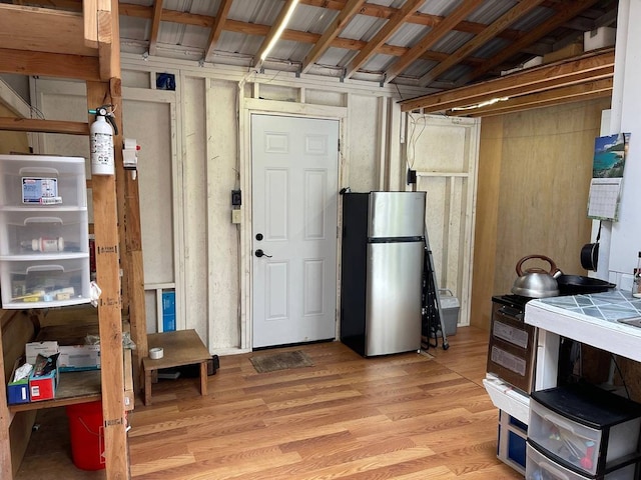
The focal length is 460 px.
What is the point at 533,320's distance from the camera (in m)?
2.18

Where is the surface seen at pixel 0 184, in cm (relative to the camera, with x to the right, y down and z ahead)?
(-130, -23, 185)

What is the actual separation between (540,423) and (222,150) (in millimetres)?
3164

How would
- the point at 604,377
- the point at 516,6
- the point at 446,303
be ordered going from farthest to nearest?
the point at 446,303
the point at 516,6
the point at 604,377

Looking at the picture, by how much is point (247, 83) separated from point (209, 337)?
7.65 feet

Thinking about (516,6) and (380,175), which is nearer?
(516,6)

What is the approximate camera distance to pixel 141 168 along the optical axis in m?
3.82

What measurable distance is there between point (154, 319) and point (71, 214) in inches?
85.4

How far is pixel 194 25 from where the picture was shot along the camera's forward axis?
352cm

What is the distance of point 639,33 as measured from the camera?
2.42m

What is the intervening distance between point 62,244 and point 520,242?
13.9ft

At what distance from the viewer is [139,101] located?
3738 mm

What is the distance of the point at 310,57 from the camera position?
12.9 feet

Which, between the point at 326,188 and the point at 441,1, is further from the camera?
the point at 326,188

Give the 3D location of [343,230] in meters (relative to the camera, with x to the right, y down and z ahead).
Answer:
(0.22, -0.09, 4.55)

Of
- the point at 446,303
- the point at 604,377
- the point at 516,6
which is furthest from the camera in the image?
the point at 446,303

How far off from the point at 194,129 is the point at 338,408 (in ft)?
8.49

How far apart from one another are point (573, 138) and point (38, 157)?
4.17 metres

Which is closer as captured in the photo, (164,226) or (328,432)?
(328,432)

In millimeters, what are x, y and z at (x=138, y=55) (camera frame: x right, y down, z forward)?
(-1461, -1485, 3672)

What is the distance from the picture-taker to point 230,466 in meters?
2.58

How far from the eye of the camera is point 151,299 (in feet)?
13.0

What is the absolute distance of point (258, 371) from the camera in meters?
3.89
